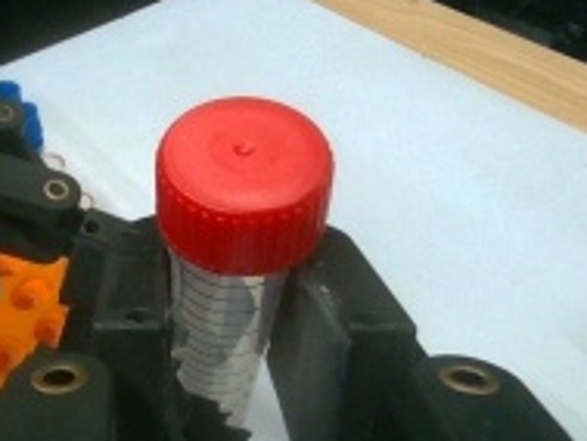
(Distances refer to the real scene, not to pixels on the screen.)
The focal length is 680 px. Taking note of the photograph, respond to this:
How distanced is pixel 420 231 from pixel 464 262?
0.027m

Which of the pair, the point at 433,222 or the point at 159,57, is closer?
the point at 433,222

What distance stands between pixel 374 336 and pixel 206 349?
2.7cm

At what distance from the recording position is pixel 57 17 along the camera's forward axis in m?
1.140

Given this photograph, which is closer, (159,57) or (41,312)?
(41,312)

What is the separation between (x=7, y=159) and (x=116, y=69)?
37.2 centimetres

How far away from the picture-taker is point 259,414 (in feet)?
0.926

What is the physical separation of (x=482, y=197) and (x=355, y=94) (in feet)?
0.379

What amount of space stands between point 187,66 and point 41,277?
0.834ft

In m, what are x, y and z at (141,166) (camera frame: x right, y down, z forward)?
(-0.092, -0.033, 0.400)

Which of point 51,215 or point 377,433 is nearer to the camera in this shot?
point 377,433

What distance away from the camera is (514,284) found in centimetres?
34.1

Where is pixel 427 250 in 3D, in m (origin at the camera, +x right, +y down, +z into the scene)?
(0.064, 0.015, 0.355)

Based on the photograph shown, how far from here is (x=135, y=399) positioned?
0.074 meters

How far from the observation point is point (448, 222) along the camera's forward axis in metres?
0.370

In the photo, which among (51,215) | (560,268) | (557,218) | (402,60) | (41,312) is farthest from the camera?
(402,60)

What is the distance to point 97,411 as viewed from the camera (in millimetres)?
62

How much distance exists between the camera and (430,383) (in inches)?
2.85

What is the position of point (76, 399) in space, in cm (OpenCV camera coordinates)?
(-2.1, 1.7, 6.3)

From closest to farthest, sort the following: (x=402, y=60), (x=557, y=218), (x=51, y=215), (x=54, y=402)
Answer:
(x=54, y=402), (x=51, y=215), (x=557, y=218), (x=402, y=60)

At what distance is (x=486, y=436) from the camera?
2.58 inches

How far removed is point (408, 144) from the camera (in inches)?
16.46

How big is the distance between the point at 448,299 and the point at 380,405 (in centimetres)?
26.1
